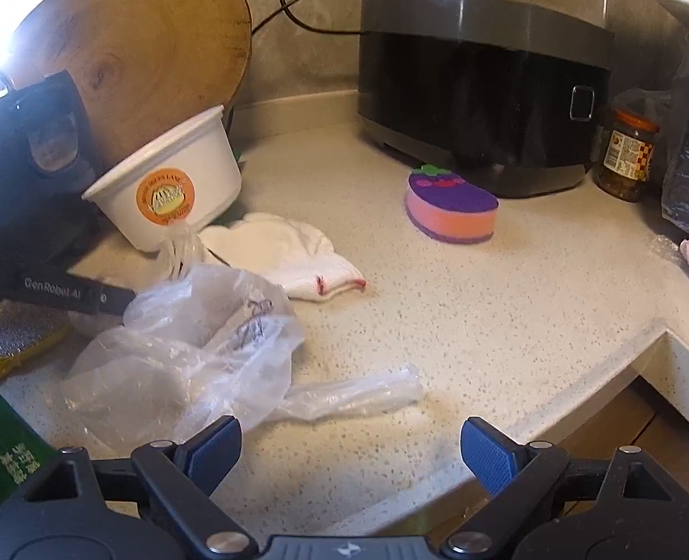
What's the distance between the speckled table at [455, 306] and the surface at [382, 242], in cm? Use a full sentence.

Taking depth into account, the speckled table at [455, 306] and the surface at [382, 242] are 10 cm apart.

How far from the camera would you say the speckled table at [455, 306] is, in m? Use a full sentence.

The range from the camera to the speckled table at [455, 306] is 0.28 m.

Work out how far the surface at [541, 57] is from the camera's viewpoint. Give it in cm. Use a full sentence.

The surface at [541, 57] lies at roughly 33 cm from the camera.

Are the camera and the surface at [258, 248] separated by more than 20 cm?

yes

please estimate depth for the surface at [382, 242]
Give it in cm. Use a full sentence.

The depth of the surface at [382, 242] is 35 cm.

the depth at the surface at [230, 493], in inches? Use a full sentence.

Seen from the camera, the surface at [230, 493] lies at a depth of 7 in.

